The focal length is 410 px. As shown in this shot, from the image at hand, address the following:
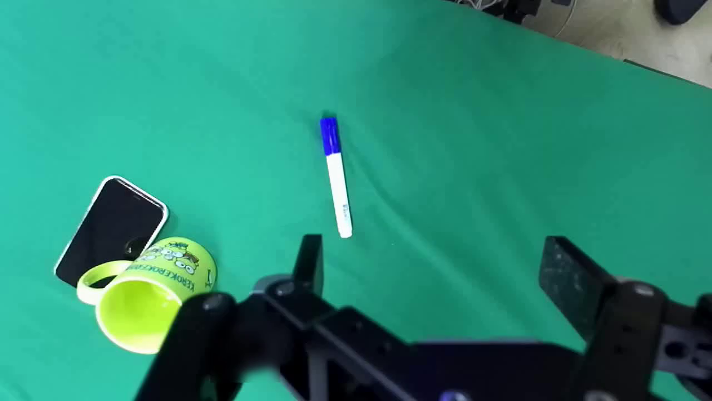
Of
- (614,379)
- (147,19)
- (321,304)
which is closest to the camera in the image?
(614,379)

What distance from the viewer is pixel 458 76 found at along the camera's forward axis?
418mm

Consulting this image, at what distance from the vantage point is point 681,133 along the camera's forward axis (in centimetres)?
44.2

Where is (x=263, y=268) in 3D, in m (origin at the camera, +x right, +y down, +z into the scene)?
(-0.111, 0.078, 0.481)

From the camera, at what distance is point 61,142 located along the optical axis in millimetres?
431

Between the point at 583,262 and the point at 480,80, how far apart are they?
12.78 inches

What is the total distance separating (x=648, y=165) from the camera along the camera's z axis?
0.451m

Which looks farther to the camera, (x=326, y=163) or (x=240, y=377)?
(x=326, y=163)

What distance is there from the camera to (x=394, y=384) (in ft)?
0.240

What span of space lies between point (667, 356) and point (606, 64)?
0.393 m

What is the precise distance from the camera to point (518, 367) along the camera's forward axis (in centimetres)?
8.8

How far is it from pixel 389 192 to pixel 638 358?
376mm

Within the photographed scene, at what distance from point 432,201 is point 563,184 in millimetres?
147

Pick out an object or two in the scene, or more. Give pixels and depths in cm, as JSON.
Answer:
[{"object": "green cloth", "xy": [473, 138], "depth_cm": 43.8}]

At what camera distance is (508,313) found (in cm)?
50.5

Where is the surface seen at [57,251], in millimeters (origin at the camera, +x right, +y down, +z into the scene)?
(-346, 56, 469)

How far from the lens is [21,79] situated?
412mm

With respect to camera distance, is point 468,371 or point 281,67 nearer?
point 468,371
